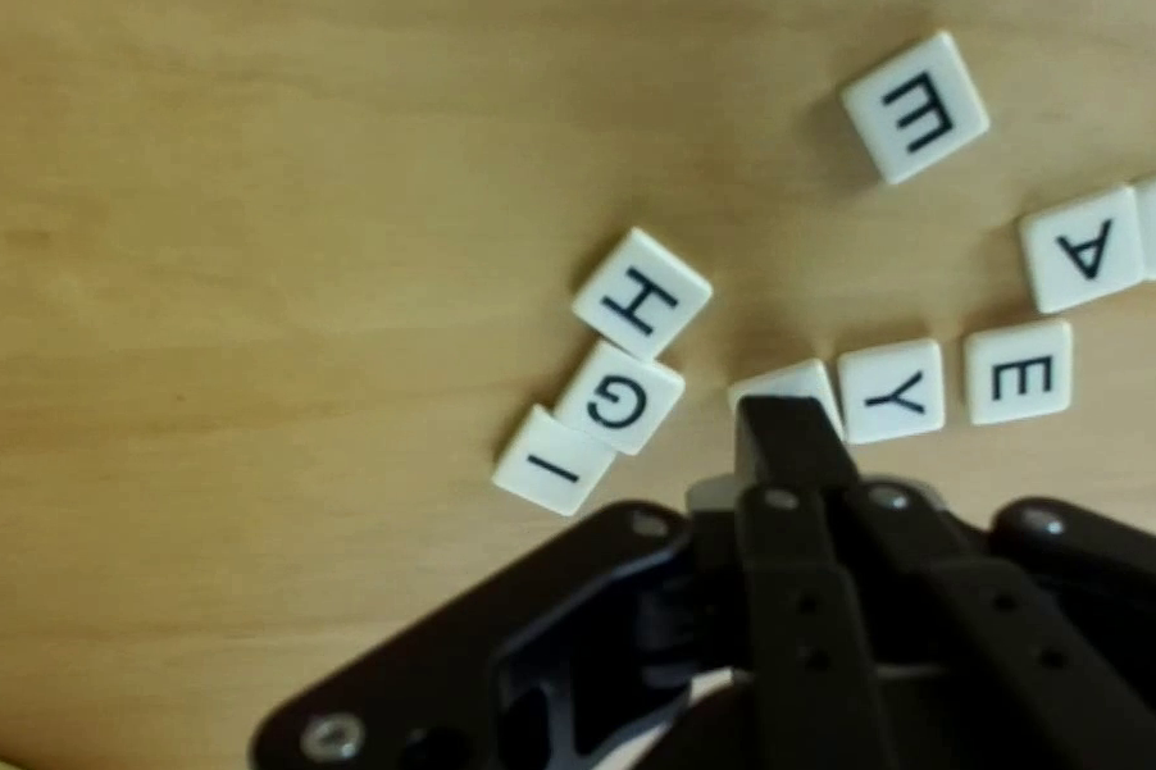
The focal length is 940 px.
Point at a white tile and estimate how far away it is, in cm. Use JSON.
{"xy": [915, 109], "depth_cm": 15.2}
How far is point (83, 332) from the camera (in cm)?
17.1
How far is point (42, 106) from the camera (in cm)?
15.2
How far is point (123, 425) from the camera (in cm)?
18.0
